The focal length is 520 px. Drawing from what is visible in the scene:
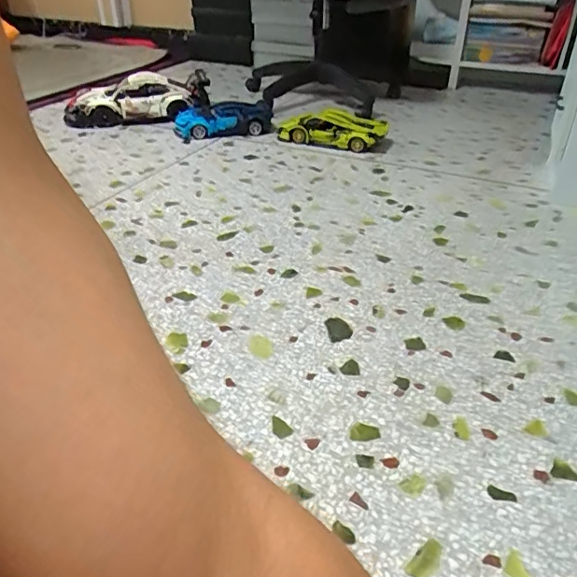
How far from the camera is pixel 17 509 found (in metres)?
0.12

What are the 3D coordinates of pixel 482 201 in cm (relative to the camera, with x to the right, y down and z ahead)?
(49.9, -22.5, 134.5)

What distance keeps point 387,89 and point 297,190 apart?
1.27 m

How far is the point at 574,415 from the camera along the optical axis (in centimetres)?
73.3

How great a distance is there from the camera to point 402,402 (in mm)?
747

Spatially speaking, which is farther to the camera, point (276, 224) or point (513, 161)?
point (513, 161)

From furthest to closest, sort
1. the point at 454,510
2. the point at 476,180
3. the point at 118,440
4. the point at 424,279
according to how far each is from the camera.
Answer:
the point at 476,180
the point at 424,279
the point at 454,510
the point at 118,440

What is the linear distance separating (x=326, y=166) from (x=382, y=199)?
0.25 m

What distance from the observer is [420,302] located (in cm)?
95.4

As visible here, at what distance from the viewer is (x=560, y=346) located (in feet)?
2.81

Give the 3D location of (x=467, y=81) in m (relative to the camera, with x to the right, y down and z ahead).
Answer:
(0.782, -0.904, 2.284)

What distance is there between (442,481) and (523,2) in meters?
2.14

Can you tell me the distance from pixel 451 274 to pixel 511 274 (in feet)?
0.40

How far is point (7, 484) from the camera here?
0.12m

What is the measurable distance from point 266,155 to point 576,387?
114.7 cm

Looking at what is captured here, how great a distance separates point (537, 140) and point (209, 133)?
1077mm

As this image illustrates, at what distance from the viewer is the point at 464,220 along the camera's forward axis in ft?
4.10

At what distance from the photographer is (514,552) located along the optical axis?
56.7 centimetres

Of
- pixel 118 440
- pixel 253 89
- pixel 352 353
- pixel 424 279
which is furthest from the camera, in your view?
pixel 253 89

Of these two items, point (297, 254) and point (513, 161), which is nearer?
point (297, 254)

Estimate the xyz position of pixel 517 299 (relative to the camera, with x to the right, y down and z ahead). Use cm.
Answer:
(42.9, 2.0, 97.8)

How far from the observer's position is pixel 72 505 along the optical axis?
0.405ft

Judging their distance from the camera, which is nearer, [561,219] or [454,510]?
[454,510]
